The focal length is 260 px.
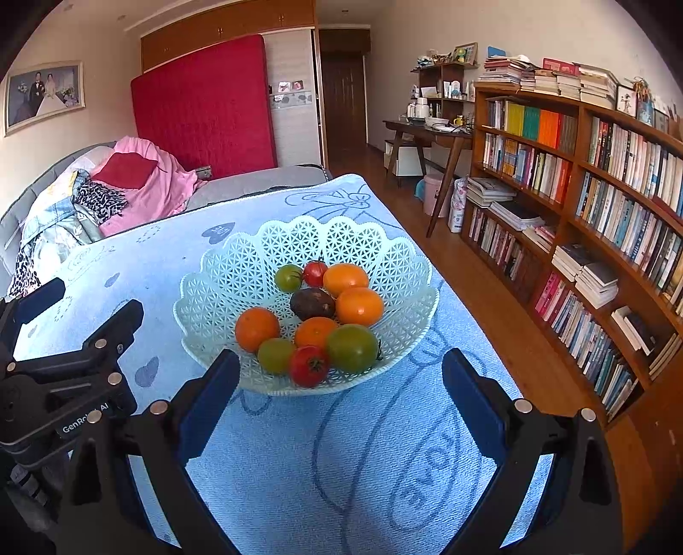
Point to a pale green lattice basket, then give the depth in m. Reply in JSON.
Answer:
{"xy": [239, 273], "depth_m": 0.262}

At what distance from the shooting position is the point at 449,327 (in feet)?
0.735

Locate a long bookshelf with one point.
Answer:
(576, 192)

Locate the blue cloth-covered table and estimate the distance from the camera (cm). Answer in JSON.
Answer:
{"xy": [299, 448], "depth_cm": 14.6}

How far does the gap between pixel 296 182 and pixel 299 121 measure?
172.0 cm

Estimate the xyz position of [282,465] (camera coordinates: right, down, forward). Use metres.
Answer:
(-0.036, 0.120, 0.136)

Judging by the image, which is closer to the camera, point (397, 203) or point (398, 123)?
point (398, 123)

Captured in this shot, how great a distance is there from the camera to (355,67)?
156.40 inches

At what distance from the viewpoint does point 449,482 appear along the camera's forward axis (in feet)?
0.392

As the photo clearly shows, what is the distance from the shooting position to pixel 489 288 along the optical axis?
131.4 cm

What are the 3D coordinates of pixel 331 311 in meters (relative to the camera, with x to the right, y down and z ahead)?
(-0.006, 0.027, 0.220)

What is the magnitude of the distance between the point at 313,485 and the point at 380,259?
21.2cm

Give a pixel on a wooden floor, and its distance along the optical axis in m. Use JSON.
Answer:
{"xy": [491, 290], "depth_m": 1.300}

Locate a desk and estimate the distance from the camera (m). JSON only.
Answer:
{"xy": [431, 132], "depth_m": 1.431}

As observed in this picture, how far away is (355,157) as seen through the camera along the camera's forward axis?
3930 millimetres

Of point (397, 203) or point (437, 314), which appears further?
point (397, 203)

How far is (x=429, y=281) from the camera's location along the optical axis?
0.203 meters

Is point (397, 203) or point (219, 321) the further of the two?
point (397, 203)

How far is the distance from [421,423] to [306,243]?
0.220 meters

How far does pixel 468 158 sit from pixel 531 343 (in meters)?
1.344

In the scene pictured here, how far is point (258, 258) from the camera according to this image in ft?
0.916

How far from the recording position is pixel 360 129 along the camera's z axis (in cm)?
476.0
